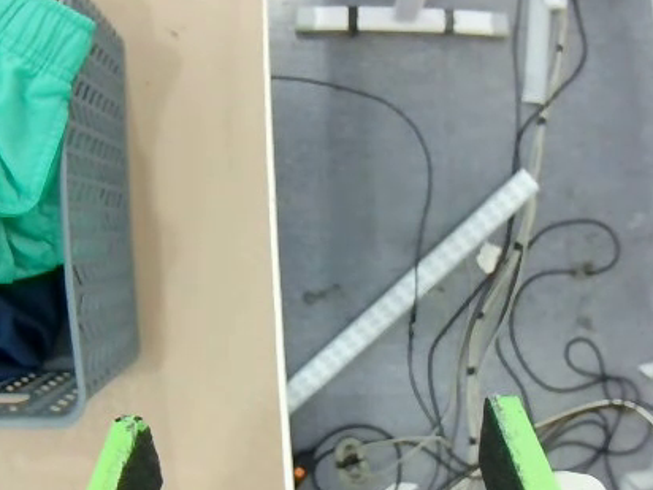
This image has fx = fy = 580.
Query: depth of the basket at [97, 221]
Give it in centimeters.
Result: 38
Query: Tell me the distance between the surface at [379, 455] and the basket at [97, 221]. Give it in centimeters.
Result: 97
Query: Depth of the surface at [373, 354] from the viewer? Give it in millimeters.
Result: 1157
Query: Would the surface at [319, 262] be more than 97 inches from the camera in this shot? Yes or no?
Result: No.
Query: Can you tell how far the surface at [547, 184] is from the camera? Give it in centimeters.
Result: 113
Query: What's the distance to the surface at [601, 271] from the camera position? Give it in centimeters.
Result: 113
